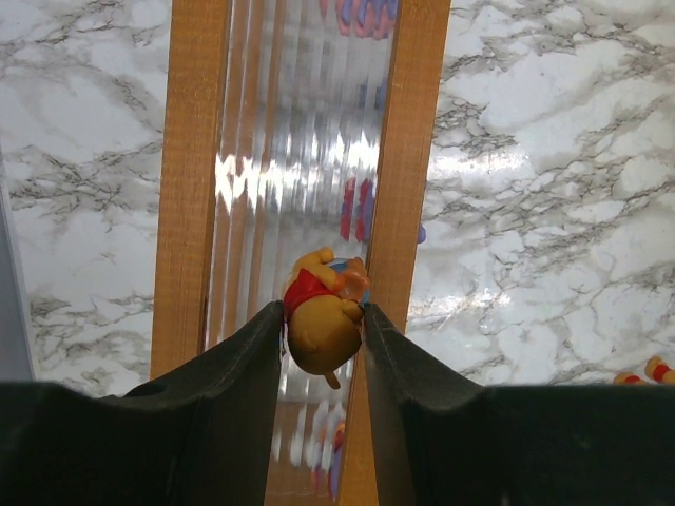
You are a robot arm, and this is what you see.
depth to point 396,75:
16 cm.
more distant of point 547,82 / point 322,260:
Point 547,82.
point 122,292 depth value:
44 cm.
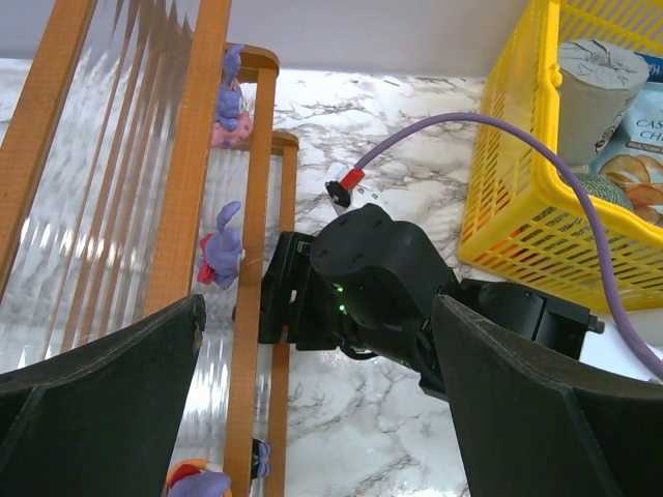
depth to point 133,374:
10 cm.
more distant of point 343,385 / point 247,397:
Point 343,385.
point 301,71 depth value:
67 cm.
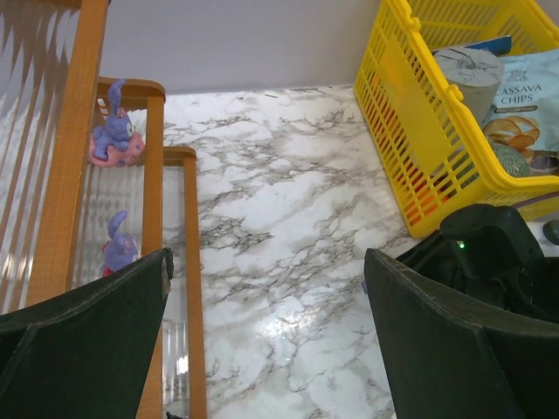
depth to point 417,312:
9 cm.
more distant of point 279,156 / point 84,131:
Point 279,156.
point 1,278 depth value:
22 cm.
